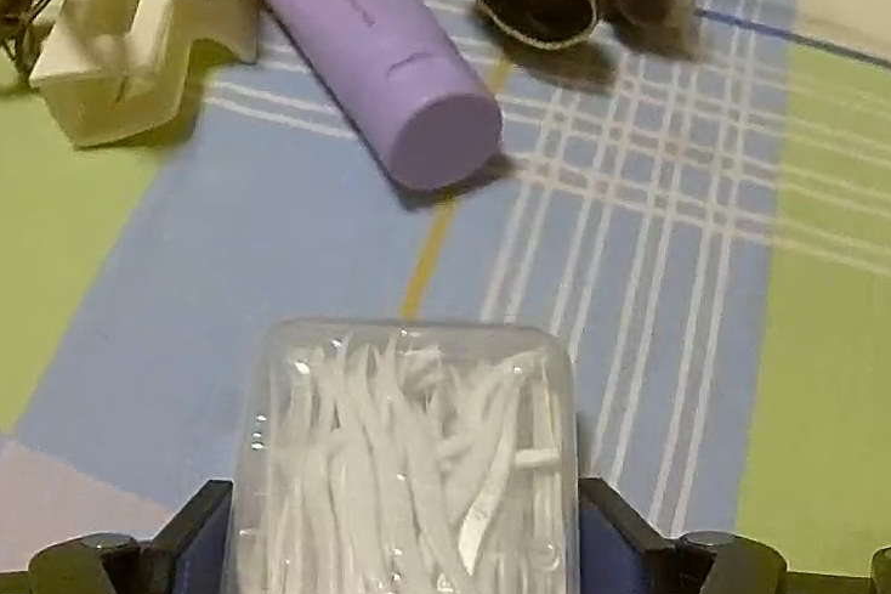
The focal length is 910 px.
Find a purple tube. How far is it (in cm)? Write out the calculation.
Location: (348, 9)
Opposite edges: (326, 83), (428, 11)
Size in the image = sqrt((428 - 326)**2 + (83 - 11)**2) = 125 px
Physical size ~ 2.9 cm
Distance = focal length * physical size / size in the image = 910 * 2.9 / 125 = 21.1 cm
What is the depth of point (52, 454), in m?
0.174
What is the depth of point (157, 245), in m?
0.201
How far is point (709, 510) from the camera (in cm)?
16.4
